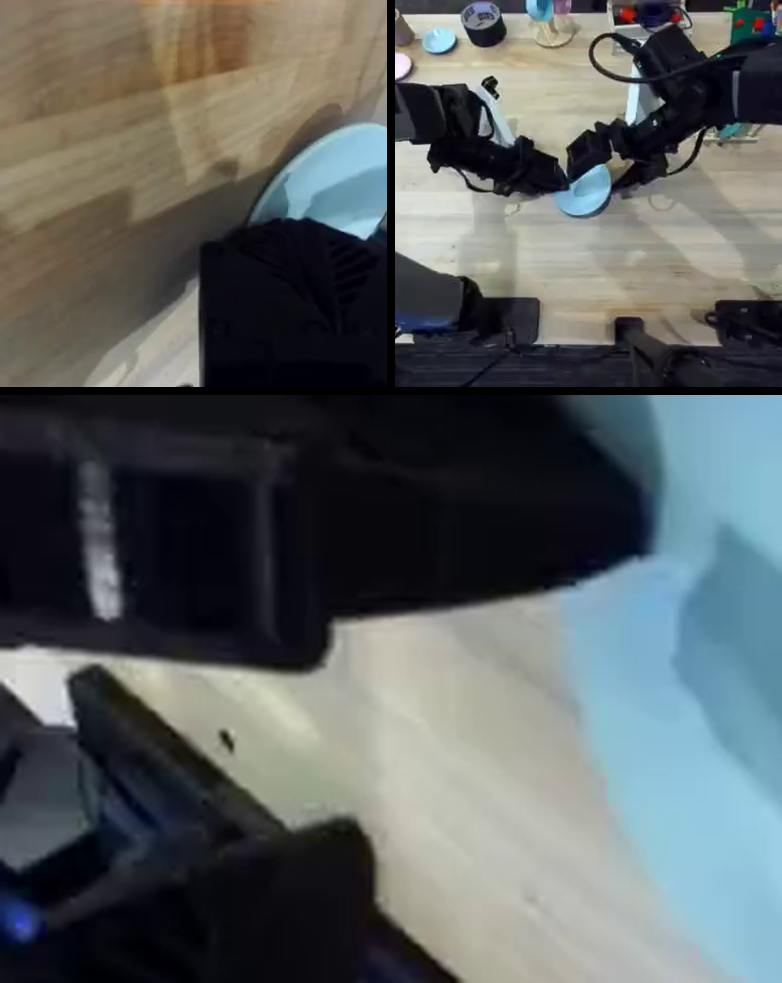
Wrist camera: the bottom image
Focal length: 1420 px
The camera is separated from the point at (x=745, y=509) by 21.0 cm.
Out of the point at (x=130, y=770) and the point at (x=500, y=474), the one further from the camera is the point at (x=130, y=770).
Given the point at (x=449, y=961) and the point at (x=492, y=793), the farther one from the lens is the point at (x=449, y=961).
Seen from the camera, the point at (x=138, y=560) lies at a depth of 21.2 cm.
The actual distance between the point at (x=138, y=560) and the point at (x=449, y=961) is close to 22.8 cm.
The 3D distance between the point at (x=130, y=770) and the point at (x=500, y=474) comes to 31.4 cm.
